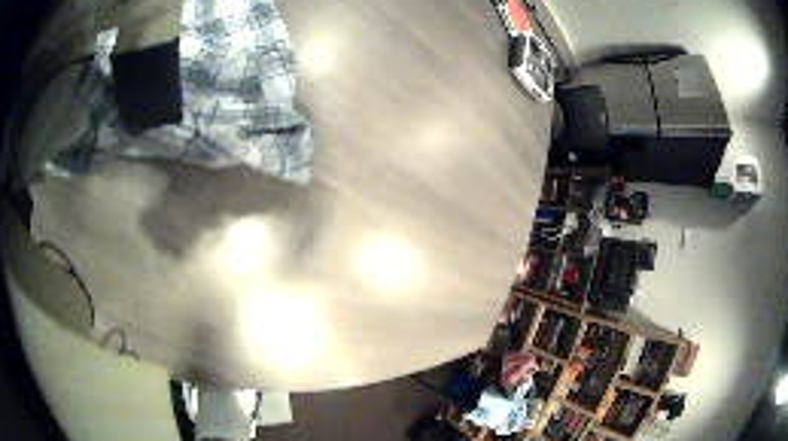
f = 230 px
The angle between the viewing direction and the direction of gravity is 32°.
